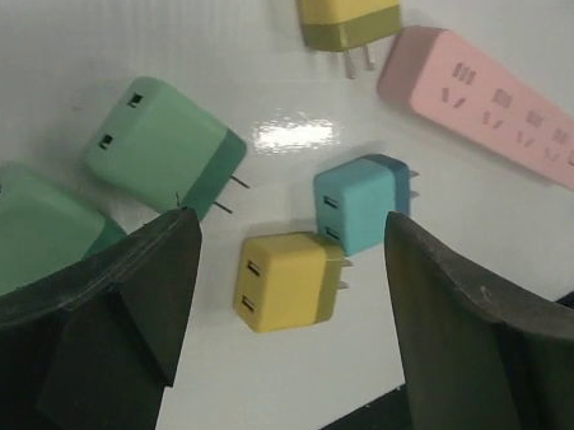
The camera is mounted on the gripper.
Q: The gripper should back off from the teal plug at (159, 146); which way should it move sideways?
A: right
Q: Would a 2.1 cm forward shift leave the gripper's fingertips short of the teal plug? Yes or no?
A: yes
